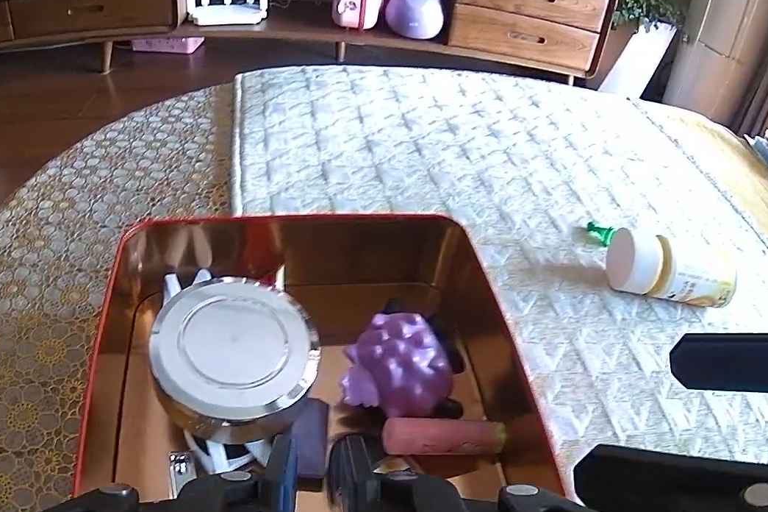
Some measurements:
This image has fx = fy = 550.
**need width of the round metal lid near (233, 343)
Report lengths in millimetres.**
73 millimetres

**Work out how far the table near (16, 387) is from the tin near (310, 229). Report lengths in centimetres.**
18.9 centimetres

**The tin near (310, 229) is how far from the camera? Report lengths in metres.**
0.291 metres

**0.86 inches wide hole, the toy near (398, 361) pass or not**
no

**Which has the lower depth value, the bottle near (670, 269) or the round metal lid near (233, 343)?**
the round metal lid

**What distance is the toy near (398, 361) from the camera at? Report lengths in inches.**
9.4 inches

